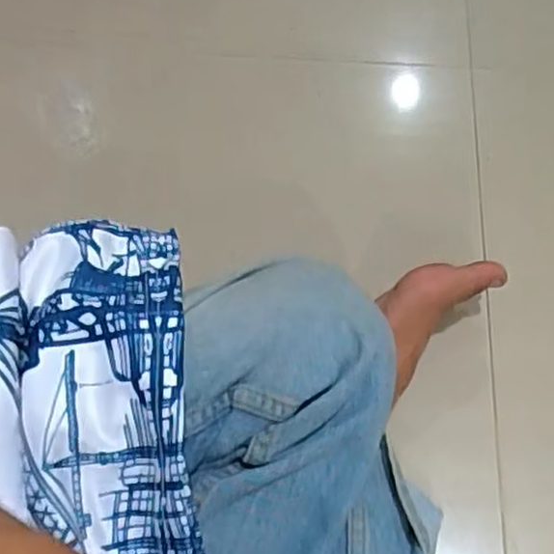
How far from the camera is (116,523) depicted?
0.390 metres

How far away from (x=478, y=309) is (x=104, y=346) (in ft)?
1.040

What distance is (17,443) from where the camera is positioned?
15.14 inches

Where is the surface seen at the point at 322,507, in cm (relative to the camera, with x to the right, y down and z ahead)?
(2.9, 13.6, 40.1)

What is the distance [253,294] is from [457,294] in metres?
0.172

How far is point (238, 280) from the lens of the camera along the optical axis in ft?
1.447

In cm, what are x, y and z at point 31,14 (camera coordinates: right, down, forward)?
(-48.0, -52.3, 146.3)

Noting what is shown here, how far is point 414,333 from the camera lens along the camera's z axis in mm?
497

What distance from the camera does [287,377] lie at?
15.17 inches

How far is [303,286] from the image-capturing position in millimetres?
418

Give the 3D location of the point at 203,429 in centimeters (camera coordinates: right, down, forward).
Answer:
(-3.9, 8.7, 39.6)

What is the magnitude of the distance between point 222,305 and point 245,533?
132 millimetres

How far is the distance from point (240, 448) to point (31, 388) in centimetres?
12.0

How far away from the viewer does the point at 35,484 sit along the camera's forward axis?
376mm

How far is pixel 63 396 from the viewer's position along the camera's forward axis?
1.281ft

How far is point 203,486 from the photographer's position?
39.7 centimetres
